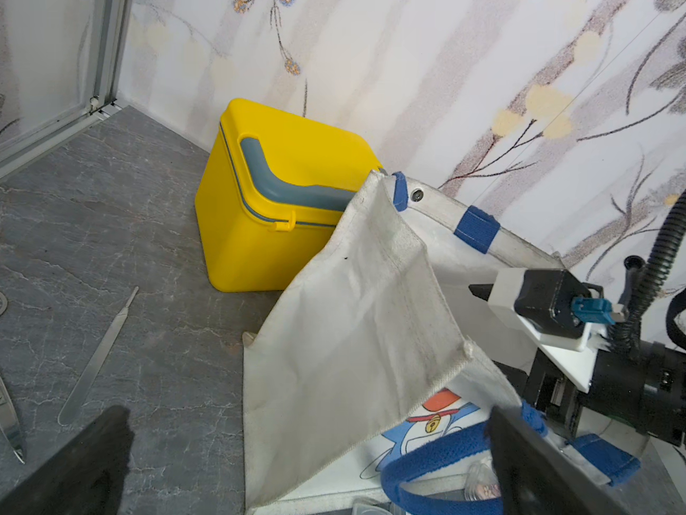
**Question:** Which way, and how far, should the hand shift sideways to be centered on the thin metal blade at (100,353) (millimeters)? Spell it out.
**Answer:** left: one hundred seventy-six millimetres

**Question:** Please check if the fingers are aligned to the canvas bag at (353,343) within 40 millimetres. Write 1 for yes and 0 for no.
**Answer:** 0

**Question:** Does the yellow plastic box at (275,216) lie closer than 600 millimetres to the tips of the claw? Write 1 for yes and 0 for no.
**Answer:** 1

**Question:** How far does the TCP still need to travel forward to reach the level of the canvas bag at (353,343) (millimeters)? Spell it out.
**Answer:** one hundred twenty-four millimetres

